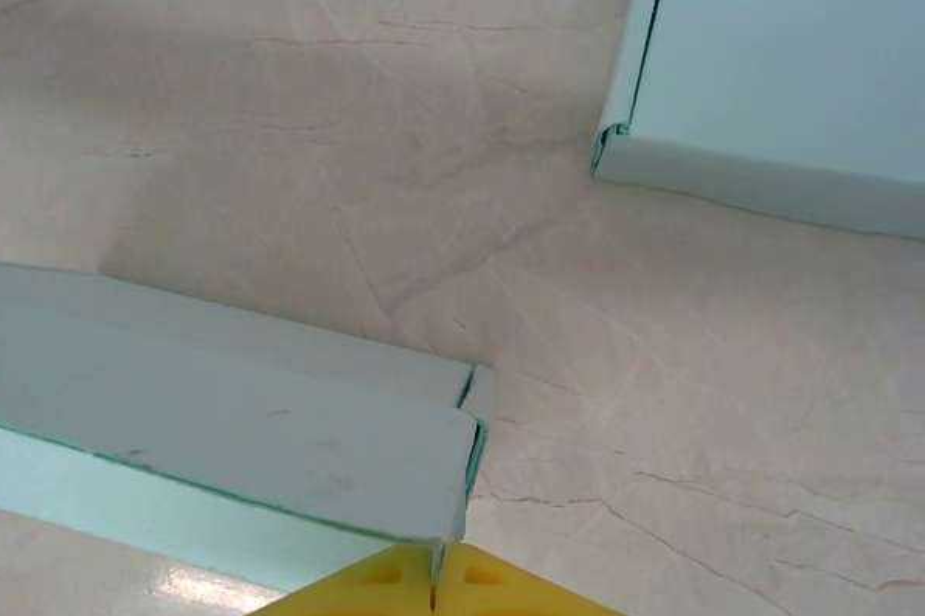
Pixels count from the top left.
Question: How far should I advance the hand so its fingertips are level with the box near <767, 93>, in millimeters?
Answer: 105

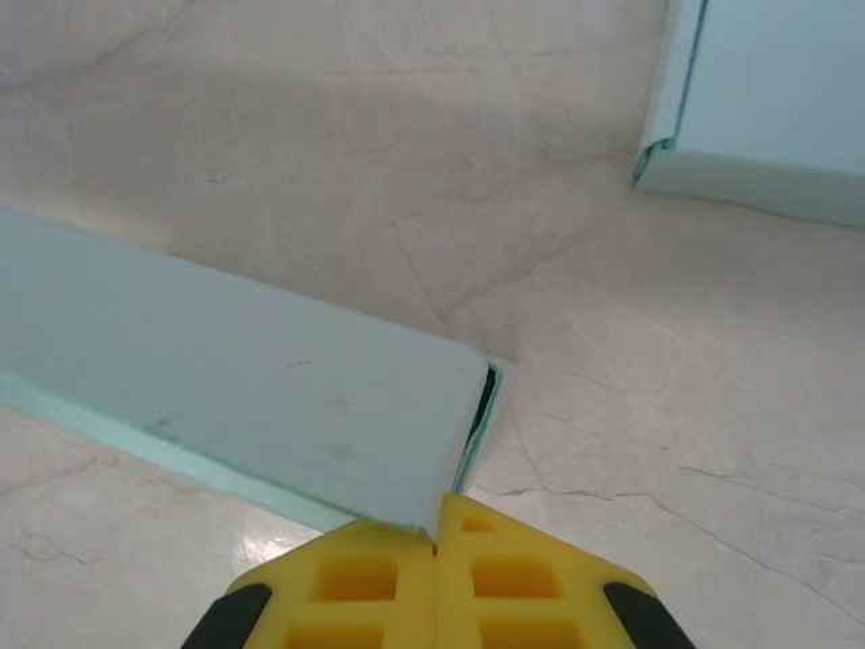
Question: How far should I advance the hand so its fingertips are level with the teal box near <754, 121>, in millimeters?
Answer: 88

